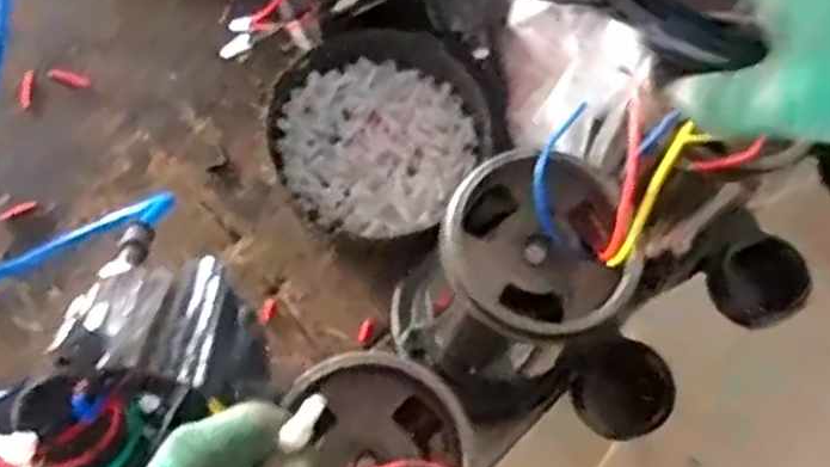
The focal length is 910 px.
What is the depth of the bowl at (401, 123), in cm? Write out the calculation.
Edge pixels: (266, 136), (508, 136)
Physical size ≈ 16.2 cm
Apparent size = 508 - 266 = 242 px
Distance = focal length · physical size / apparent size = 910 · 16.2 / 242 = 60.9 cm
